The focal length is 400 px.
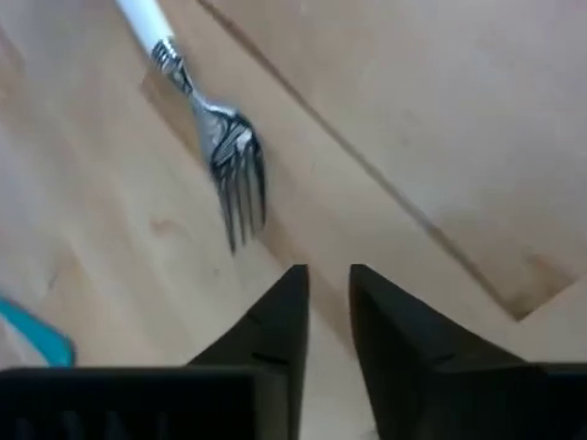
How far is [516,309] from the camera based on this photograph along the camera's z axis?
10.0 centimetres

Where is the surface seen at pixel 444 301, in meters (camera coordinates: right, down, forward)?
(0.042, 0.022, 0.109)

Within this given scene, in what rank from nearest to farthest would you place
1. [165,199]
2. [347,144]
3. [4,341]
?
[347,144], [165,199], [4,341]

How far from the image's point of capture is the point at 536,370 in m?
0.04

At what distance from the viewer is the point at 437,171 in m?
0.11

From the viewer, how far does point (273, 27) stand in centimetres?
13.3

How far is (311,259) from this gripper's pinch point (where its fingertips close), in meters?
0.02

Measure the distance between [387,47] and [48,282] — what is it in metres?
0.20

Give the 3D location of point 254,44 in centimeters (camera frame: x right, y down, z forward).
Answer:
(-1.3, -6.1, 13.7)

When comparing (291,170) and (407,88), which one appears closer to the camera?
(407,88)

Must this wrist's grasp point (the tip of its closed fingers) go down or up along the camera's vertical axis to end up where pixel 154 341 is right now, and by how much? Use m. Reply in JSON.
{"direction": "down", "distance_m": 0.035}

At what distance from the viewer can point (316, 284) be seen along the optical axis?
0.13m

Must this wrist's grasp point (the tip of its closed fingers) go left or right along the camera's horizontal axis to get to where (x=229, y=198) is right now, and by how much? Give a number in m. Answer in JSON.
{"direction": "left", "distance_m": 0.035}

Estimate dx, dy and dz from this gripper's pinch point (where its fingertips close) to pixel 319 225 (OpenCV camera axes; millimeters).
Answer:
(-3, -16, 19)

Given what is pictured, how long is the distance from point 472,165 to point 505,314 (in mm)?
40

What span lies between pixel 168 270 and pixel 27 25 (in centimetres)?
16.2

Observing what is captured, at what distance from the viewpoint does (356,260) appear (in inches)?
4.81

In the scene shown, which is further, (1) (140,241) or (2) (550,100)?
(1) (140,241)

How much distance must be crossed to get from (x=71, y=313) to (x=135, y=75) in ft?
0.41

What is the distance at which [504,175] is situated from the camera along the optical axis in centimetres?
10.0

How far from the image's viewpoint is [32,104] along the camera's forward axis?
21.3 cm

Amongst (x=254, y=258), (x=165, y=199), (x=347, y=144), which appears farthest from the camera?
(x=165, y=199)

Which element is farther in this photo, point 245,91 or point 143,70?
point 143,70

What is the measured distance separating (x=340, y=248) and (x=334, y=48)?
0.204 ft

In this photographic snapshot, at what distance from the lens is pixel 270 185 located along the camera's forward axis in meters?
0.14

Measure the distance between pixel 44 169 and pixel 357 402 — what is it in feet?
0.64

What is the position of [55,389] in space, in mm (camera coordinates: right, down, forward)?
(-21, 15, 35)
